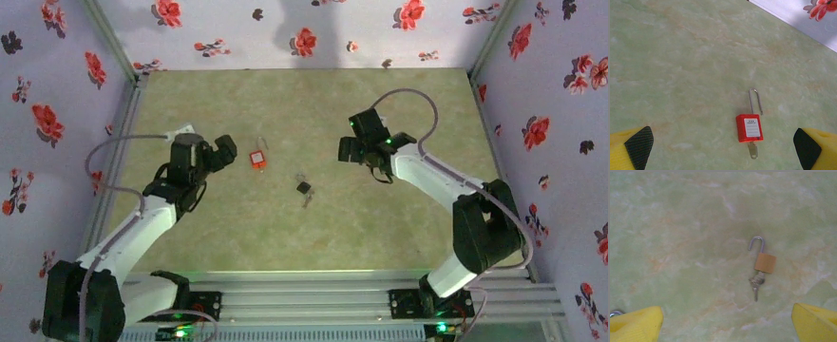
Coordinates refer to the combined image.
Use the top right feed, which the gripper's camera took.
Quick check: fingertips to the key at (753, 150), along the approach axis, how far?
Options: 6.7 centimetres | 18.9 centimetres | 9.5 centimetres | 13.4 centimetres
9.5 centimetres
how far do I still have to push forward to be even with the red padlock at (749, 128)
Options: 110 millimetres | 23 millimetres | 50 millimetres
110 millimetres
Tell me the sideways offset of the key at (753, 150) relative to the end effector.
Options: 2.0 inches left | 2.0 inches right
2.0 inches right
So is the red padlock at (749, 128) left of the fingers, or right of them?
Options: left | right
right
